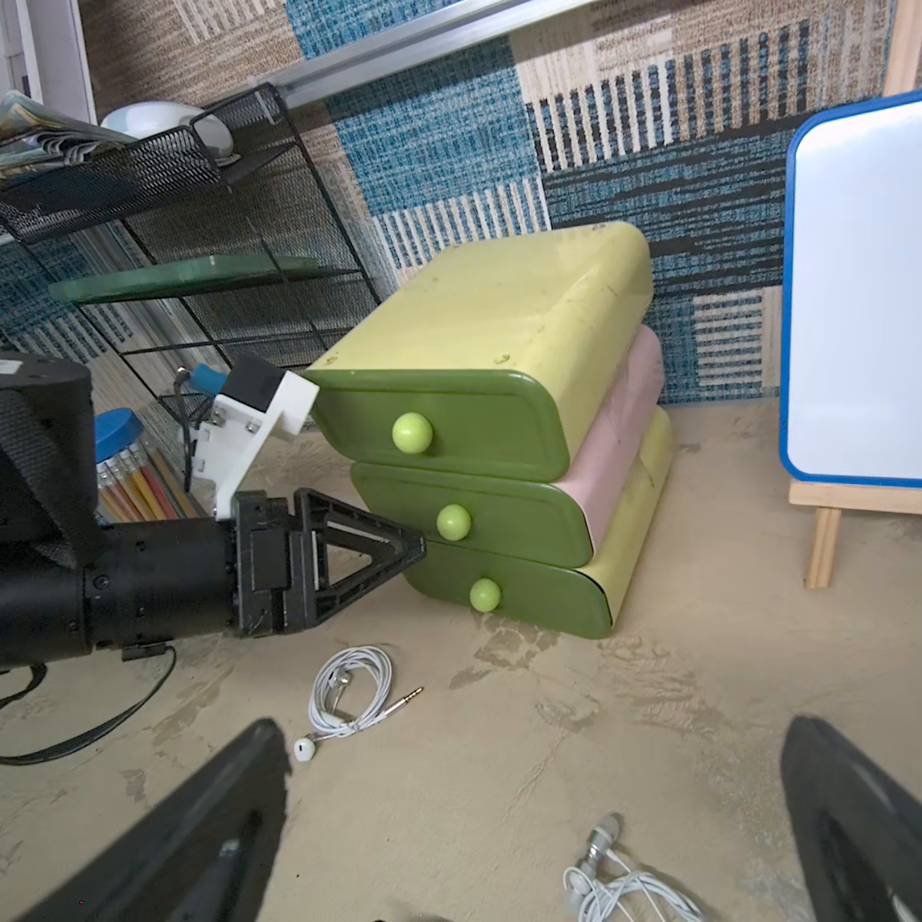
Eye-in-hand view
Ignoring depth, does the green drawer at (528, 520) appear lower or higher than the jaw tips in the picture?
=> Higher
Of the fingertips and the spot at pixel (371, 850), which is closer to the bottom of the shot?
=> The spot at pixel (371, 850)
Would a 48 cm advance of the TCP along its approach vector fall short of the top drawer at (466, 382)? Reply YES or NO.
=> NO
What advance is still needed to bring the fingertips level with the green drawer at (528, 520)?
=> Roughly 9.0 in
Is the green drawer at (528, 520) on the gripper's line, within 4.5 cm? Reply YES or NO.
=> NO
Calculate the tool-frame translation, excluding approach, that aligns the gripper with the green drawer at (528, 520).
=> Left: 0.4 in, down: 4.0 in
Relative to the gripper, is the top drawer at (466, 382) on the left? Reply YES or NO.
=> YES
